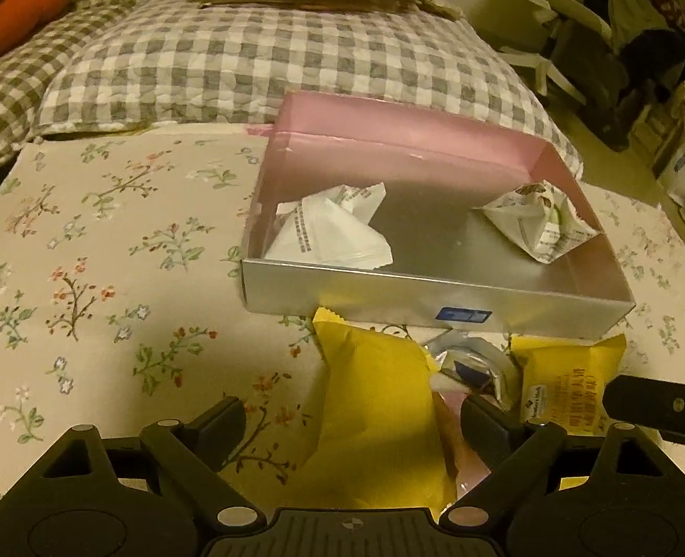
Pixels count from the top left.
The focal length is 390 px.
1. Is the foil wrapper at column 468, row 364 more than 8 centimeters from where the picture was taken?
Yes.
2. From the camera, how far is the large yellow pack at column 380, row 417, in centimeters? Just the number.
14.0
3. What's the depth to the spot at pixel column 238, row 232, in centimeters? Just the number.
25.7
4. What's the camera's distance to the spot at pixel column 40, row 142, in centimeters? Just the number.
27.1
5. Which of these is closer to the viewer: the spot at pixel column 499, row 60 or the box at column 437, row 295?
box at column 437, row 295
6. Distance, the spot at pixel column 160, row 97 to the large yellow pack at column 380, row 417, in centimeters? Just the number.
32.4
